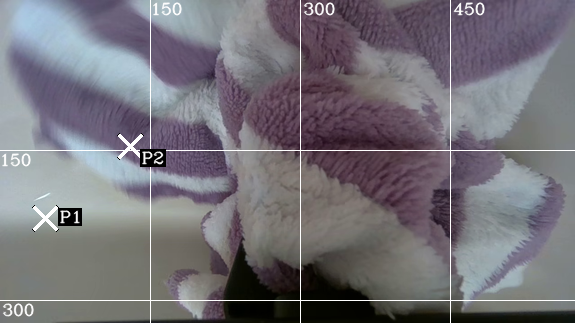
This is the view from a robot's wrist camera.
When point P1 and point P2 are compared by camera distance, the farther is point P1.
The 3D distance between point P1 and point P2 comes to 0.098 metres.
